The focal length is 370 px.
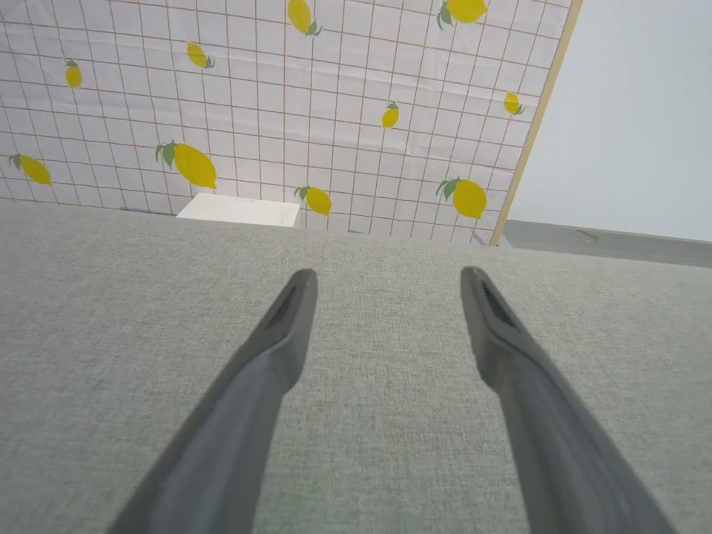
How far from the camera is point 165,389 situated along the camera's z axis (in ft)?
0.56

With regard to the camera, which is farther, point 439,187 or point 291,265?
point 439,187

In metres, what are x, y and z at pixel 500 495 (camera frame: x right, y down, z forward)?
(0.057, 0.089, 0.141)

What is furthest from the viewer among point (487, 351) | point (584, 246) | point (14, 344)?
point (584, 246)

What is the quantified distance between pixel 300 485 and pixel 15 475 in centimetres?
10.3

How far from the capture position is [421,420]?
16.6 centimetres

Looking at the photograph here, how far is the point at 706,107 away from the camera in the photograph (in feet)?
2.83

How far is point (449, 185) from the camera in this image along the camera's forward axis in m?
0.79

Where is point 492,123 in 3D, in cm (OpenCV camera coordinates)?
(27.7, -29.3, 71.7)

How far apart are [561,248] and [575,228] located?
0.243ft

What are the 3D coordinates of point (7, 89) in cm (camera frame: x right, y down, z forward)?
(-67.8, -34.4, 69.3)

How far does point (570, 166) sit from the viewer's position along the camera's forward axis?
3.133 feet

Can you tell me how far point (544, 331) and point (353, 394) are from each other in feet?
0.43

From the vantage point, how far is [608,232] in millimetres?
1085

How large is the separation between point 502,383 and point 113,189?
94.1 cm

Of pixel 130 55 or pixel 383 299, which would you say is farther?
pixel 130 55

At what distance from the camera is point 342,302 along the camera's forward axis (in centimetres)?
23.4

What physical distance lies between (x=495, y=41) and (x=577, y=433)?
29.45 inches

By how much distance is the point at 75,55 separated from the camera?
0.66m

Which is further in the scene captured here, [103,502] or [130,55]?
[130,55]

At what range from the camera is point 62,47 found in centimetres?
65.1

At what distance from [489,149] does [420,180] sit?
156 mm

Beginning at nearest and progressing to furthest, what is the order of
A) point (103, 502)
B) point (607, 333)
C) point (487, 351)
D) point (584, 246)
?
1. point (487, 351)
2. point (103, 502)
3. point (607, 333)
4. point (584, 246)
